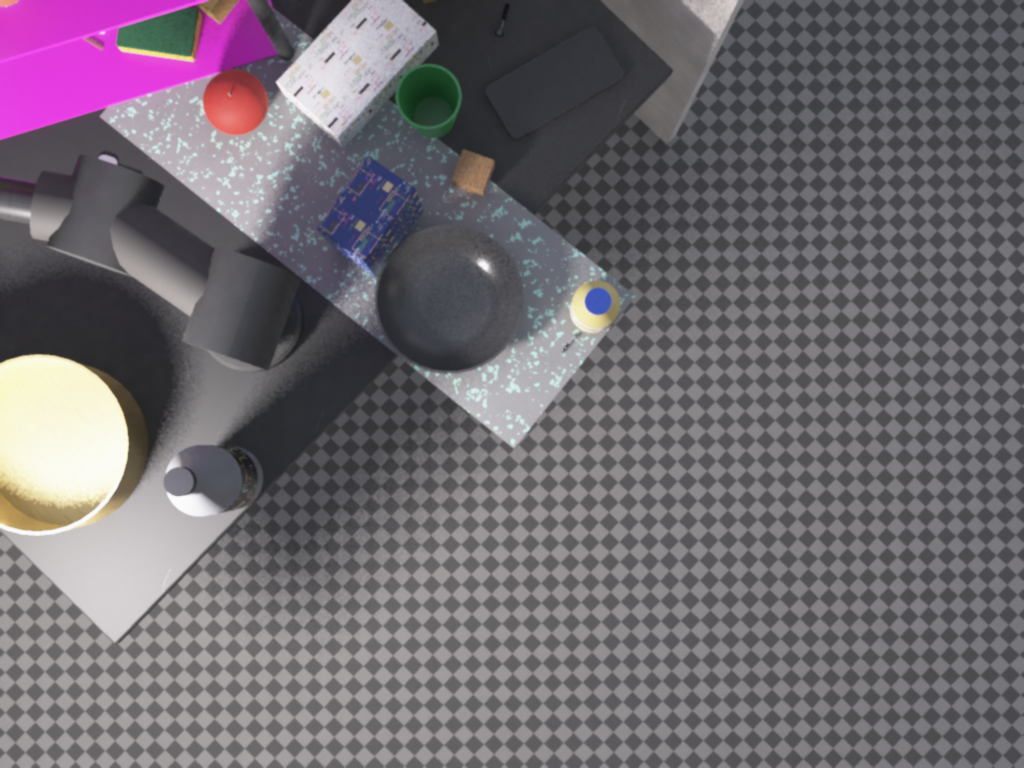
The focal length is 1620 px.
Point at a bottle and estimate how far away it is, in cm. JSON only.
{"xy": [595, 306], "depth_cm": 180.4}
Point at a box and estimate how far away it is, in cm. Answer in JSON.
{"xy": [371, 216], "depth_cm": 175.8}
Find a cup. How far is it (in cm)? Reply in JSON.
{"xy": [429, 99], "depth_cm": 192.5}
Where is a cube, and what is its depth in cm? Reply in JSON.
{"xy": [473, 172], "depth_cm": 188.6}
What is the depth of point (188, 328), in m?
1.622
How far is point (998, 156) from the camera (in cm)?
263.5
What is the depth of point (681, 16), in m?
2.017
